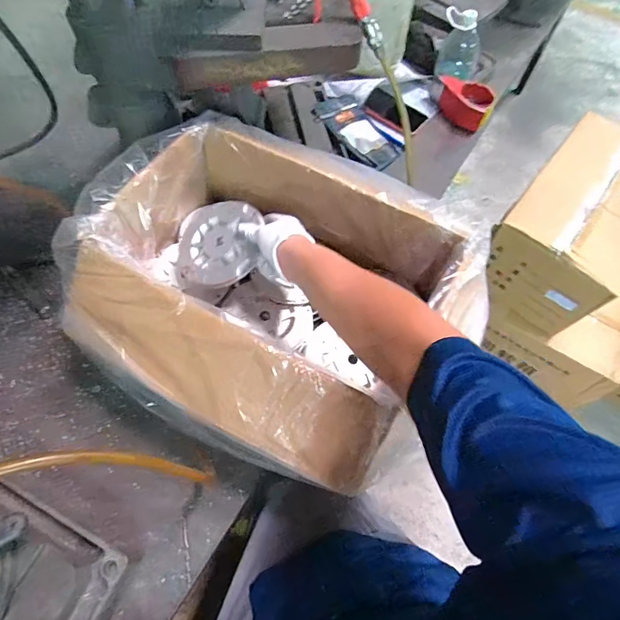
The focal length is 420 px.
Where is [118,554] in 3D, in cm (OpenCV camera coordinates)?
(-23.7, 30.3, 52.0)

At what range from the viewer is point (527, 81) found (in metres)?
1.85

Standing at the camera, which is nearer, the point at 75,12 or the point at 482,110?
the point at 75,12

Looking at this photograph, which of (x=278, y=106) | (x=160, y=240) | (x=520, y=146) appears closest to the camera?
(x=160, y=240)

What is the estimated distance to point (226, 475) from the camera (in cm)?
61.1

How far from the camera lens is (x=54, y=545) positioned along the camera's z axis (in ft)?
1.71

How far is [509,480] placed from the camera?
0.23m

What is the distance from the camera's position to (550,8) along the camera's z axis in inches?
60.78

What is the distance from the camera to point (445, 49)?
1.07 m

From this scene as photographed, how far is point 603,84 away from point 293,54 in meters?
2.15

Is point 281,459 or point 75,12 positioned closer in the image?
point 281,459

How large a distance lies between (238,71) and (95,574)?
688 mm

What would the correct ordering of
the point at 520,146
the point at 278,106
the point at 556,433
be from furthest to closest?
the point at 520,146 → the point at 278,106 → the point at 556,433

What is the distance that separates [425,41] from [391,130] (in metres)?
0.72

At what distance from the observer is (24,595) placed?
1.591 ft

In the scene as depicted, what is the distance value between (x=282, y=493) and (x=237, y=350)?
318mm

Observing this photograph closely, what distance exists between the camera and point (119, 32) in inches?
23.19

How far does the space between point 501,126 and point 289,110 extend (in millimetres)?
1433

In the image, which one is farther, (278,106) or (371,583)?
(278,106)

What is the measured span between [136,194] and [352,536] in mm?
537

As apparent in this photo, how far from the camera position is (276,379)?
0.46 metres

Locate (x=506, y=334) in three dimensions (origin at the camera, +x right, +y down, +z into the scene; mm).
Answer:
(477, 61, 1020)

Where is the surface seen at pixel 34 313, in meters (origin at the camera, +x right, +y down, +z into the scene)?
(-0.470, 0.006, 0.715)
